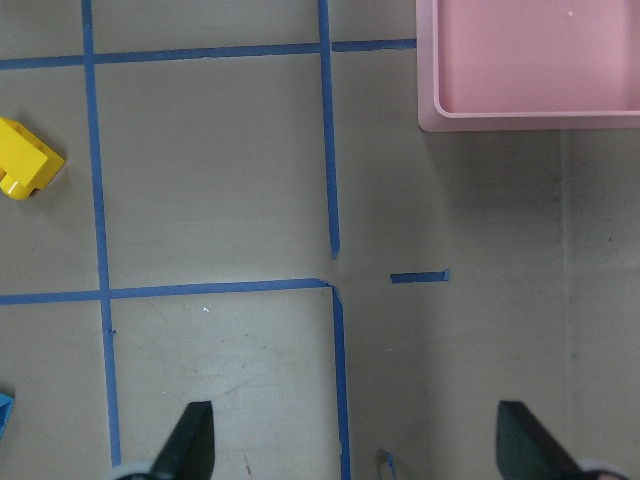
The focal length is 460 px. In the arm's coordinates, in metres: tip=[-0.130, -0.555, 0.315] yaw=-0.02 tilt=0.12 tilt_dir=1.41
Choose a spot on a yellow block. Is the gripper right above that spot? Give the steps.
Yellow block: at (30, 164)
Going straight down, the gripper lands at: (332, 299)
Gap right in the image ≈ -0.288 m
Gap up in the image ≈ 0.139 m
Image right, in the arm's axes = (cos(yaw), sin(yaw)) = (cos(-0.02), sin(-0.02)) = (1.000, -0.020)
Image up, in the arm's axes = (-sin(yaw), cos(yaw)) = (0.020, 1.000)
Move = gap right * image right + gap up * image up = -0.288 * (1.000, -0.020) + 0.139 * (0.020, 1.000) = (-0.285, 0.145) m
New position = tip + move = (-0.130, -0.555) + (-0.285, 0.145) = (-0.415, -0.410) m
Length of the move = sqrt((-0.285)^2 + 0.145^2) = 0.320 m
Lined up (within 0.02 m)? 0.320 >= 0.02, so no
